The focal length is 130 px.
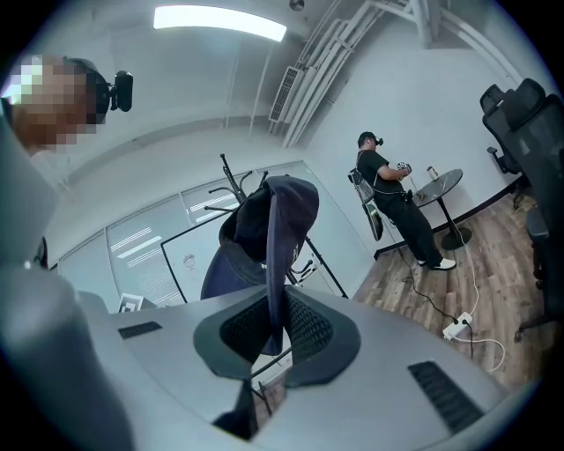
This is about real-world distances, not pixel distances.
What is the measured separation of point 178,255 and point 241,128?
8.089 feet

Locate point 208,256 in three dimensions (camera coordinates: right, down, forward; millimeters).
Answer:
(-588, 273, 955)

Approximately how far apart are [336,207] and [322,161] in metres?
0.870

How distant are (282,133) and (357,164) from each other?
191.8cm

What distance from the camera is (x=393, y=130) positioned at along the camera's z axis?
1244 millimetres

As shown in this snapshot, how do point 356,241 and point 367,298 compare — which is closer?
point 367,298

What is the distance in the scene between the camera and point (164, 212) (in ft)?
4.044

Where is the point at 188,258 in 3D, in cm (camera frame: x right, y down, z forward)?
(-73.8, 28.4, 89.3)

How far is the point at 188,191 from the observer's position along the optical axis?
1.455 m

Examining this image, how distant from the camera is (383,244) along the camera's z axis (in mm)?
1941

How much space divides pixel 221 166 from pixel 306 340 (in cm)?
210.1

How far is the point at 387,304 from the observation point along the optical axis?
1.082m

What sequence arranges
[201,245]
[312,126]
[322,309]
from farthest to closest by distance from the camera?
[312,126] > [201,245] > [322,309]

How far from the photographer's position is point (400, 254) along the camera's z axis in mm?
1633

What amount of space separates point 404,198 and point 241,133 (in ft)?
8.725

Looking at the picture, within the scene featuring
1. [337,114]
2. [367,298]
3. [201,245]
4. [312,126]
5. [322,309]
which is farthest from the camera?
[312,126]

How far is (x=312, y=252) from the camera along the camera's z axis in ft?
4.092

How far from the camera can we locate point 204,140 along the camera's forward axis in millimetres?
1816

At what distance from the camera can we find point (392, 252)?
1839mm

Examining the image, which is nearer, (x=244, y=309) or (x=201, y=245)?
(x=244, y=309)

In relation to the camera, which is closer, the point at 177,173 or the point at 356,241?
the point at 177,173

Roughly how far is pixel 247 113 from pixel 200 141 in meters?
0.939

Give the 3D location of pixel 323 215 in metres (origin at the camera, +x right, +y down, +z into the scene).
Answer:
(0.637, -0.107, 2.025)
